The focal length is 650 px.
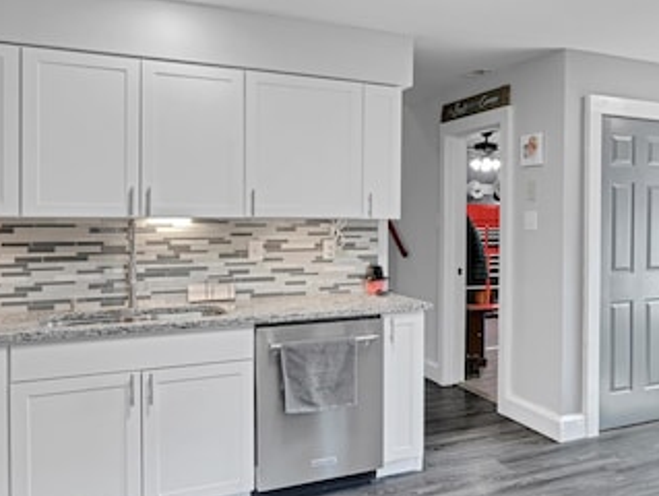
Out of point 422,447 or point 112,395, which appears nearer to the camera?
point 112,395

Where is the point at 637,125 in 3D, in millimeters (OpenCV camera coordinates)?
(2045, -817, 4017)

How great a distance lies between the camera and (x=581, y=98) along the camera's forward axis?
3878 mm

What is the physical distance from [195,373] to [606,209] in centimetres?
266

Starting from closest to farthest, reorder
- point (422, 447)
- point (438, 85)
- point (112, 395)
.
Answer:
1. point (112, 395)
2. point (422, 447)
3. point (438, 85)

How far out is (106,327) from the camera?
3002 mm

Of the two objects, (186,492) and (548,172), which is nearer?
(186,492)

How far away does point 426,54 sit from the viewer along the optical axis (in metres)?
4.08

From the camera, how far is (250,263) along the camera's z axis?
380cm

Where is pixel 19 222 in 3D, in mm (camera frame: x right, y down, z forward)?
(-1470, -131, 3436)

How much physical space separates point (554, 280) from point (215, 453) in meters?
2.23

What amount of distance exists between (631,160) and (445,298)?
1.85 metres

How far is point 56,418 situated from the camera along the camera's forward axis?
9.71ft

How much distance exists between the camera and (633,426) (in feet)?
13.6

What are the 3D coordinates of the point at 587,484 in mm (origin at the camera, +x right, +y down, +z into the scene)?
(1374, 1256, 3299)

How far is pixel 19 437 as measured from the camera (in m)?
2.92

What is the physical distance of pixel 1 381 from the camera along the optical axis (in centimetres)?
288

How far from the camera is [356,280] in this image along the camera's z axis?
13.2 ft

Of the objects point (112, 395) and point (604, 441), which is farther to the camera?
point (604, 441)

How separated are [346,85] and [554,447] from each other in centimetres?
250

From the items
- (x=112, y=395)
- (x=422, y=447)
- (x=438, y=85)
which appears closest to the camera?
(x=112, y=395)

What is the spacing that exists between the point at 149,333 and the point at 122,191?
703 mm

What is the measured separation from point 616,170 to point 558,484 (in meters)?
2.00
